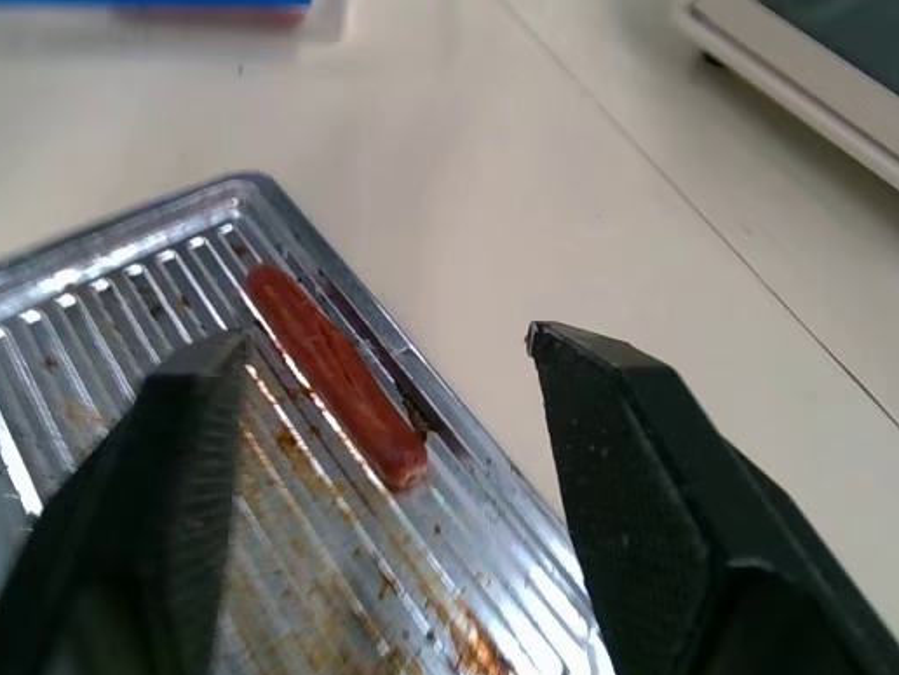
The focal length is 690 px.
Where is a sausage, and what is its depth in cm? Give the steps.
Position in the image: (333, 372)
Opposite edges: (257, 267), (420, 478)
Size in pixels = sqrt((420 - 257)^2 + (478 - 267)^2) = 267 px
Actual size: about 8.9 cm
Distance from the camera = focal length * actual size / size in pixels = 690 * 8.9 / 267 = 23.0 cm
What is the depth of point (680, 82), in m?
0.32
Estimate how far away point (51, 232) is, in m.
0.24
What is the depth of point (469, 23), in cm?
33.7
